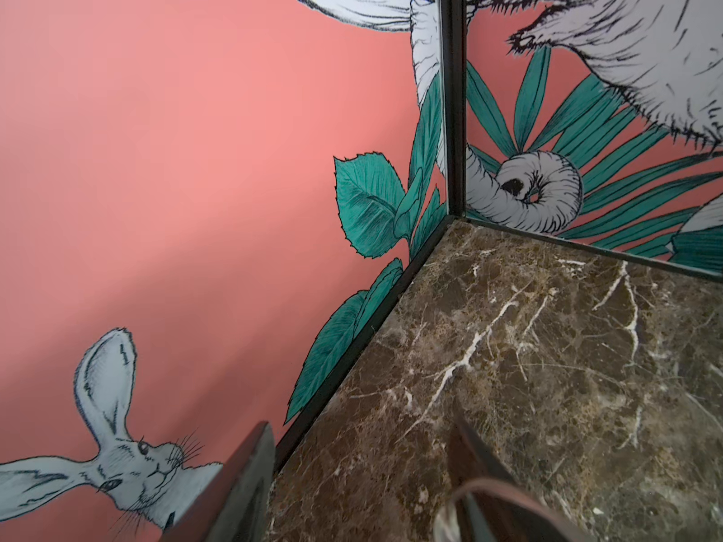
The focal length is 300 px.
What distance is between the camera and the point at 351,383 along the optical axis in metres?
0.477

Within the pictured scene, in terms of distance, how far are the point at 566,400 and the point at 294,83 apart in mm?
488

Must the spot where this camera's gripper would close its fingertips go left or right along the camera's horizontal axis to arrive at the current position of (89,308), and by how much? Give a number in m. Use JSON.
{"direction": "left", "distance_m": 0.219}

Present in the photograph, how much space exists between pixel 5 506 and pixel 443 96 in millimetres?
715

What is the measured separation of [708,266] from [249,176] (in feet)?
2.335

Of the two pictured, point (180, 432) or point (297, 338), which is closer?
point (180, 432)

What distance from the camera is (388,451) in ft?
1.324

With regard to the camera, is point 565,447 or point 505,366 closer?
point 565,447

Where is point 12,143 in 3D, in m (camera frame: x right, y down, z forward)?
(-0.223, -0.076, 0.190)

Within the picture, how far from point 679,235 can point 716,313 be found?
13.8 cm

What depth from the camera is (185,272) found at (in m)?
0.296

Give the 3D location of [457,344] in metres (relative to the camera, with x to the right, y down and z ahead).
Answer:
(0.149, 0.107, 0.478)

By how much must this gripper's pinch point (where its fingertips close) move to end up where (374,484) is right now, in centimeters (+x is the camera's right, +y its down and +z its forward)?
(1.7, 20.0, 28.7)

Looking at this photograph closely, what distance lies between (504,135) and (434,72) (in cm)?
17.0

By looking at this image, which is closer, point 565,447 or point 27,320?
point 27,320

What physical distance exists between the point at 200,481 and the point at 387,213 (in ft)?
1.456

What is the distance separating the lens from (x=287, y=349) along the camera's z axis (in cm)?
43.2

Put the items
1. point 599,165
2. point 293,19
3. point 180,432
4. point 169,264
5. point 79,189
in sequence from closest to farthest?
point 79,189, point 169,264, point 293,19, point 180,432, point 599,165

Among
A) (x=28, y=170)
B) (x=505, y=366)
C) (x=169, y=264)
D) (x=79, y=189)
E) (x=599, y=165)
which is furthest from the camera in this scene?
(x=599, y=165)

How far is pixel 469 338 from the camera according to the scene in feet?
1.571

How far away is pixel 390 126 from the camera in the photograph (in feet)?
1.559

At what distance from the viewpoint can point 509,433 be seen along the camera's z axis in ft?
1.260

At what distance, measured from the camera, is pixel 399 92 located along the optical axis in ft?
1.537

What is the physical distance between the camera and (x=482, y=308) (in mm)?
508

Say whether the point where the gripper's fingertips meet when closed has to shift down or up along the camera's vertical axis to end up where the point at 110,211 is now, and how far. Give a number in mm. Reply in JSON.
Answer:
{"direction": "up", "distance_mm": 93}

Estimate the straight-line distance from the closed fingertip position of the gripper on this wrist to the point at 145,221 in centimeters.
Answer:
26.1

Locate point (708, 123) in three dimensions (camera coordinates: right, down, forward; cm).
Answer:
(45.3, -18.0, 39.4)
